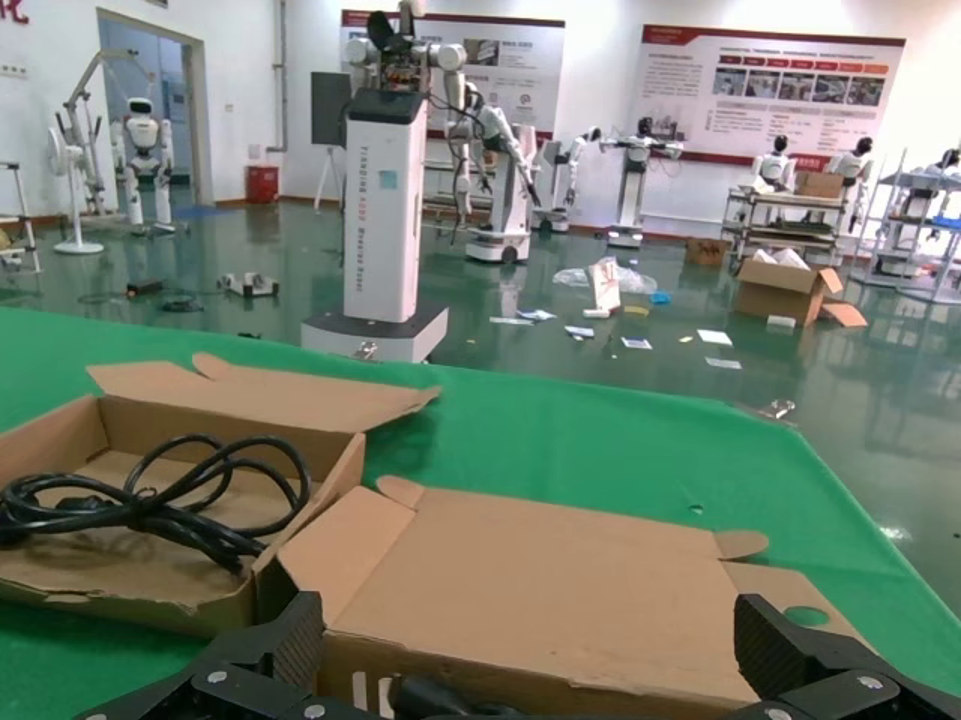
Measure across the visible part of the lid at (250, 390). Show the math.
Physical size ~ 30.4 cm
Opposite edges: (90, 367), (410, 413)
Size in the image = sqrt((410 - 90)**2 + (413 - 367)**2) = 323 px
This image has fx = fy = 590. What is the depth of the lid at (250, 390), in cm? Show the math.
Depth = focal length * physical size / size in the image = 590 * 30.4 / 323 = 55.5 cm
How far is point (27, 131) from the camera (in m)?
4.712
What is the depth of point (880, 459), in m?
2.453
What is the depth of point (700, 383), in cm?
310.0
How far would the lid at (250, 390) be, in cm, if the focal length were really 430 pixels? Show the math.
Depth = focal length * physical size / size in the image = 430 * 30.4 / 323 = 40.5 cm
